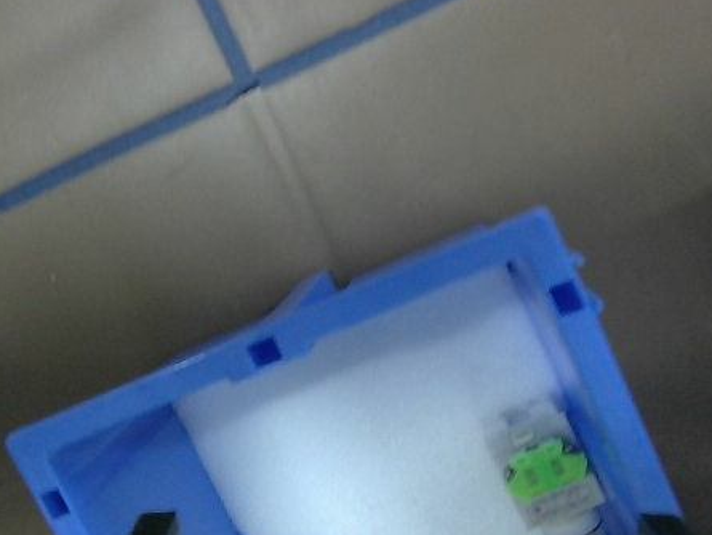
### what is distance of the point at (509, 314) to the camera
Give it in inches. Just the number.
14.0

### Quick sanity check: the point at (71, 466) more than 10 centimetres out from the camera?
yes

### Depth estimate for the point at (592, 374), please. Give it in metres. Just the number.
0.232

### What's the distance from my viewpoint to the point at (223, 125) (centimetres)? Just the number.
38.1

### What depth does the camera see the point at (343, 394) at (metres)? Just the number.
0.370

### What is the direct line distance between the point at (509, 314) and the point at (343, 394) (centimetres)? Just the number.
9.1

